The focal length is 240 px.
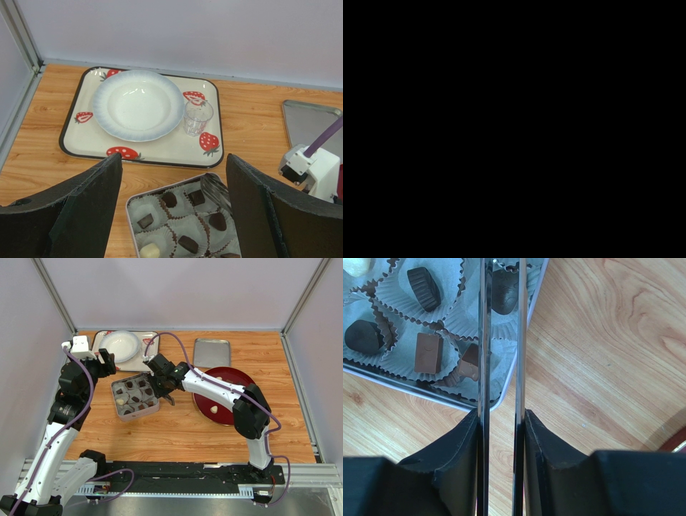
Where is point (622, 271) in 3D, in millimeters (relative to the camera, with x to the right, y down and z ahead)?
(89, -96, 206)

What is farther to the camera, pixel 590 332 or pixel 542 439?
pixel 590 332

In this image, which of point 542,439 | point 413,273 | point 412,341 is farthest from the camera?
point 412,341

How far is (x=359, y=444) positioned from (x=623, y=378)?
30.7 centimetres

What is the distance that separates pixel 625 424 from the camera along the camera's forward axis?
247 mm

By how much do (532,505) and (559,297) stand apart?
183 mm

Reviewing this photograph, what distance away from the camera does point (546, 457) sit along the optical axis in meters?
0.074

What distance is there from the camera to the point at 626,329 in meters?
0.220

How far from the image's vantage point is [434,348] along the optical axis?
21.5 cm

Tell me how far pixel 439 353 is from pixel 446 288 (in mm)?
56

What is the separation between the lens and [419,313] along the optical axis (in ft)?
0.672

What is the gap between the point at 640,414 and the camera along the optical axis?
9.56 inches

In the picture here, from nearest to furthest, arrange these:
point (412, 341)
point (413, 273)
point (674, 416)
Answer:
point (413, 273) < point (412, 341) < point (674, 416)

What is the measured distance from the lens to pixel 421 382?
217mm

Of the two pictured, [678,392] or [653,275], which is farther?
[678,392]

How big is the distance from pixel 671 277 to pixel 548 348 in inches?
4.45

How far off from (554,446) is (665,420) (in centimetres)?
20.4

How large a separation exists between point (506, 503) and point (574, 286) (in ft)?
0.813

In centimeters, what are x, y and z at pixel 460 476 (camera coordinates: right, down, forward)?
(-1.7, 2.7, 7.3)

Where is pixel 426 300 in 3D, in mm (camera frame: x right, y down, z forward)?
(-75, -74, 203)

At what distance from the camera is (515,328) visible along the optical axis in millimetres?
206

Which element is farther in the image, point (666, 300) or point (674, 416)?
point (674, 416)

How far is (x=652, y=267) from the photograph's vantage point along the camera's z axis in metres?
0.203
